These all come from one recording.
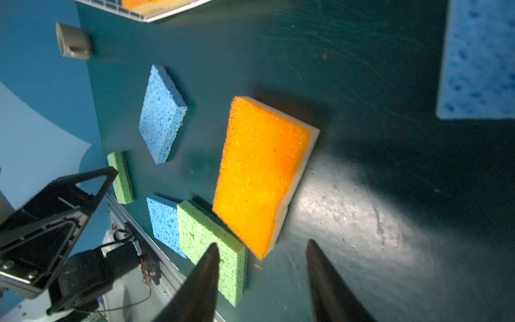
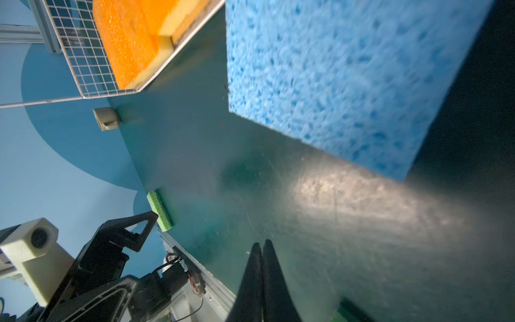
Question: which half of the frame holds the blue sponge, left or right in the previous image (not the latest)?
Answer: Left.

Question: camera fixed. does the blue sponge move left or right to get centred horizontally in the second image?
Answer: Left.

